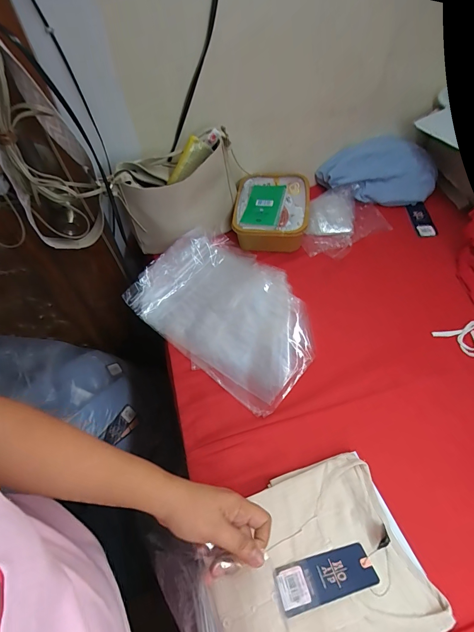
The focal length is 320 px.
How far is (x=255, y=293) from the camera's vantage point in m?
0.65

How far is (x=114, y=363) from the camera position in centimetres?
93.5

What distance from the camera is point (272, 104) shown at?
0.72 meters

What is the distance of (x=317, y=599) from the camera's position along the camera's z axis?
14.49 inches

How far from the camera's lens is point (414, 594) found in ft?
1.26

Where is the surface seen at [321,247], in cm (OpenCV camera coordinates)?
(19.6, -15.9, 73.1)

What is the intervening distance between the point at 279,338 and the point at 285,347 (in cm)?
2.2

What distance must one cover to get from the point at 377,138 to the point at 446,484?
2.476 ft

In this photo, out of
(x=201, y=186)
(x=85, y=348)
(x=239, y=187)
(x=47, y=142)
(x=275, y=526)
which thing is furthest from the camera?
(x=85, y=348)

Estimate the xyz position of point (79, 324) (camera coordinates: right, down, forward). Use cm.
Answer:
(-45.8, 2.4, 92.3)

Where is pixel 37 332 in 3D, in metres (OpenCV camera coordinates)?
(-0.557, 0.047, 0.887)

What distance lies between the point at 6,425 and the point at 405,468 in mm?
545

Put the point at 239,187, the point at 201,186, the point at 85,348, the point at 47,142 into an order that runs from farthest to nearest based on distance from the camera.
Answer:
the point at 85,348 > the point at 239,187 > the point at 201,186 > the point at 47,142

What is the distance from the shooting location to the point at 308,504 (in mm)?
437

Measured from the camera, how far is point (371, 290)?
2.119 ft

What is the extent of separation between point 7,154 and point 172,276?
33.2cm

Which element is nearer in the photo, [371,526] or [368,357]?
[371,526]

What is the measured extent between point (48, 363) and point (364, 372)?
750 mm

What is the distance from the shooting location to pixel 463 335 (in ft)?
1.92

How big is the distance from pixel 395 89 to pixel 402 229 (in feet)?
1.02

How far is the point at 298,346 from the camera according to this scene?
582mm

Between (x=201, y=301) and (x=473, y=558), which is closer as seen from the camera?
(x=473, y=558)

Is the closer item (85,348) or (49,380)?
(49,380)
